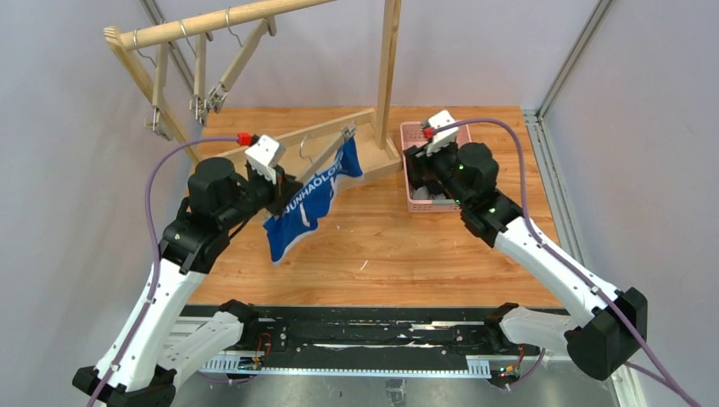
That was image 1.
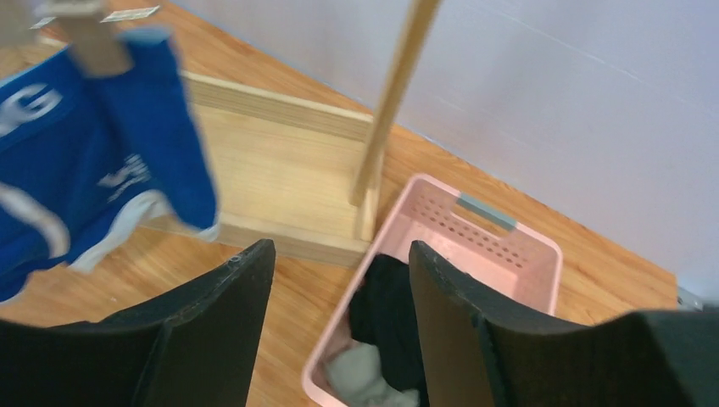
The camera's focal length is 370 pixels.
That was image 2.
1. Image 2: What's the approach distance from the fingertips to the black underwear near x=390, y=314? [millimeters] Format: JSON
{"answer_mm": 66}
